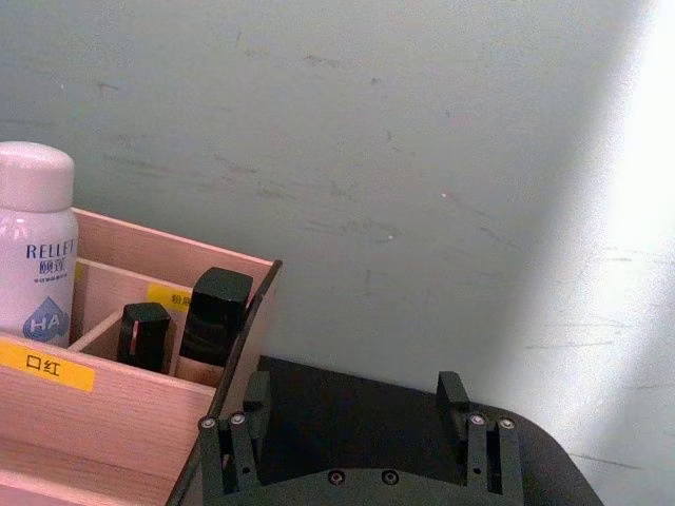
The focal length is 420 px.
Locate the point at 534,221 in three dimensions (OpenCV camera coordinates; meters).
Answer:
(0.192, -0.030, 0.398)

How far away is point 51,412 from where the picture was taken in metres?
0.21

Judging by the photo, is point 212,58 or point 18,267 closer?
point 18,267

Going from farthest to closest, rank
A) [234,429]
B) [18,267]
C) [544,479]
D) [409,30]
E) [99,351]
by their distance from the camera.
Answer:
1. [544,479]
2. [409,30]
3. [99,351]
4. [18,267]
5. [234,429]

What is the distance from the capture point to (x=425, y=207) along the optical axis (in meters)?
0.39

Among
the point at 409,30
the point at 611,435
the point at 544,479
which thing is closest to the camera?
the point at 409,30

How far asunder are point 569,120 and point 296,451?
1.198ft

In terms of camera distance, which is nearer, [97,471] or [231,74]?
[97,471]

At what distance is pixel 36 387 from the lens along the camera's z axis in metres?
0.21

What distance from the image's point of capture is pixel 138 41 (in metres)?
0.34

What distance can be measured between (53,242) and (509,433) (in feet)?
0.72

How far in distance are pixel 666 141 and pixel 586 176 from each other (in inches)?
2.92

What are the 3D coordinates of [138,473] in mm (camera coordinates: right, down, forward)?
(-104, 117, 218)

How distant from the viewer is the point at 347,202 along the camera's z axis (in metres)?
0.39

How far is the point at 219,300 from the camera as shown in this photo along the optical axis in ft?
0.69

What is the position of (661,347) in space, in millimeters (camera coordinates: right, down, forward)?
(354, 102, 445)

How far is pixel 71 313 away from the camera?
258 millimetres

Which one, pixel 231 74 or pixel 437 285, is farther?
pixel 437 285

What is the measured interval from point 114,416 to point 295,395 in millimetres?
193

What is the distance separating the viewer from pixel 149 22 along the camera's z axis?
338 mm

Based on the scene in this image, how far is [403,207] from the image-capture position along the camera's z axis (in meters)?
0.39

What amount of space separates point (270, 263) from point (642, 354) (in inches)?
16.62

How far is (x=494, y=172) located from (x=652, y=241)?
0.18 m
